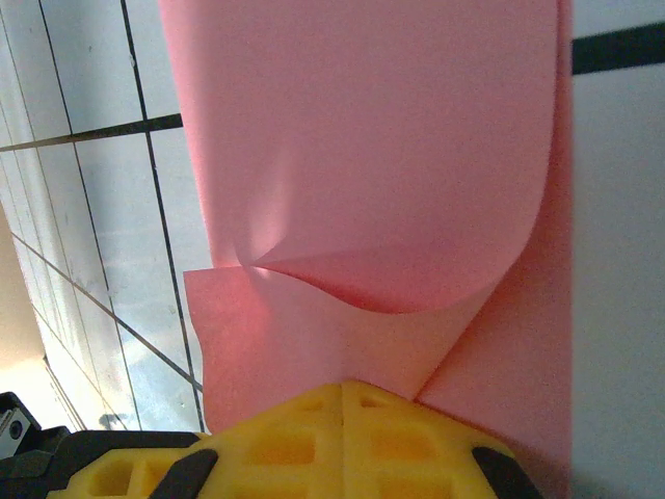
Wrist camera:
Input: Let me know the depth of the surface at 110,57.
A. 15 centimetres B. 30 centimetres
Output: A
Input: depth of the surface at 23,104
A. 19 centimetres B. 28 centimetres
Output: B
Input: distance camera the surface at 115,374
A. 27 centimetres B. 16 centimetres C. 82 centimetres D. 47 centimetres
Output: A
